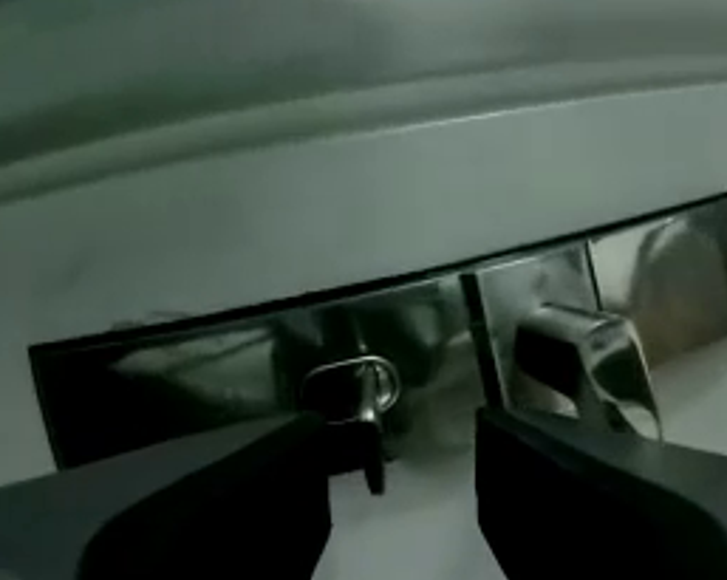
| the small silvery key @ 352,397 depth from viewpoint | 149mm |
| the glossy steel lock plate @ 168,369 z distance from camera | 148mm |
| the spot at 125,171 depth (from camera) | 159mm |
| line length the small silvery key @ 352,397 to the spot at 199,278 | 70mm |
